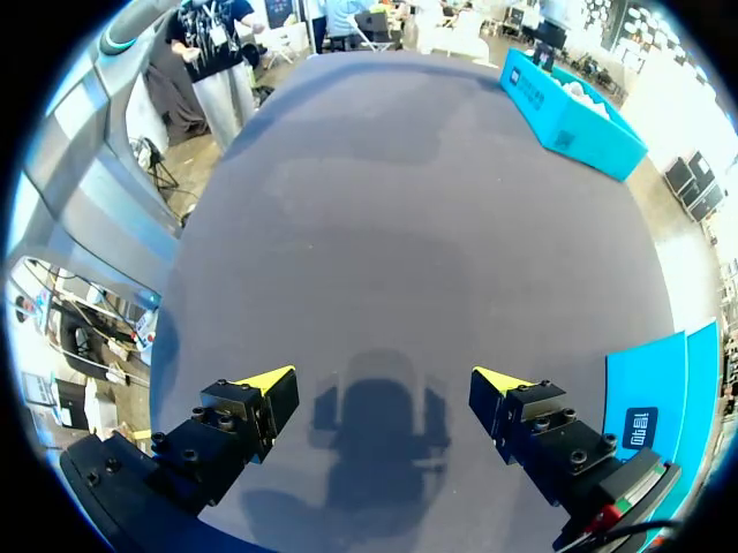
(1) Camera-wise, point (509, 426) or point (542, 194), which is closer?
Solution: point (509, 426)
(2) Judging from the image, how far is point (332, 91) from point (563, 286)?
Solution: 60.3 centimeters
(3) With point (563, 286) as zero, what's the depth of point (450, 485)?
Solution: -7.8 centimeters
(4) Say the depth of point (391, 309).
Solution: 24.8 centimeters
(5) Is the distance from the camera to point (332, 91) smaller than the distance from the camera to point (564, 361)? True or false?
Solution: false
